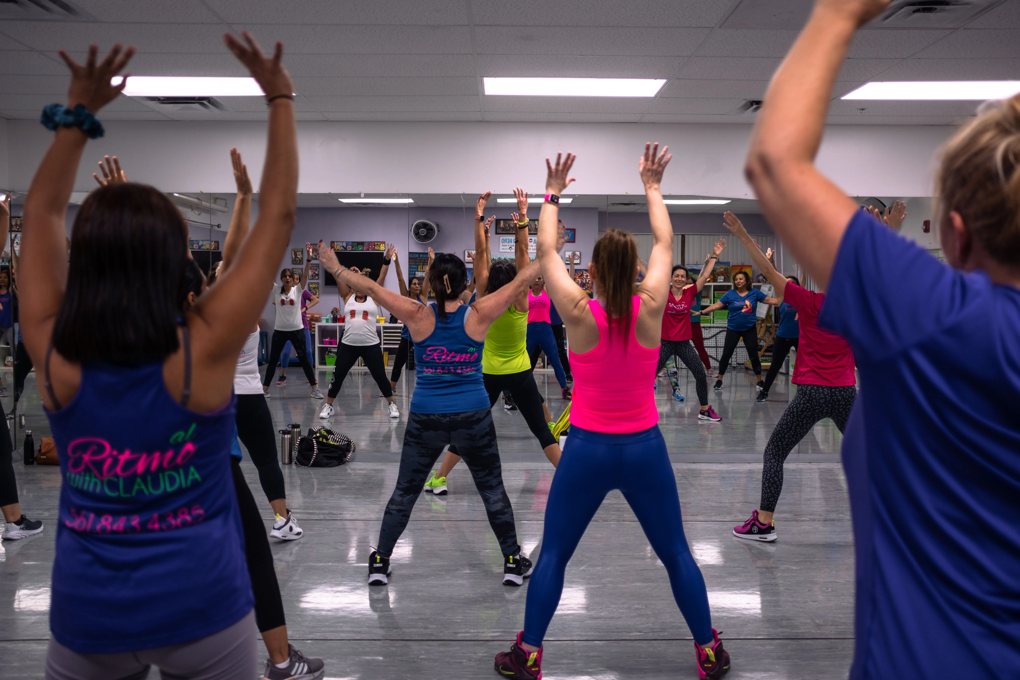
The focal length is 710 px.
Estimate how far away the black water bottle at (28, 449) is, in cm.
607.0
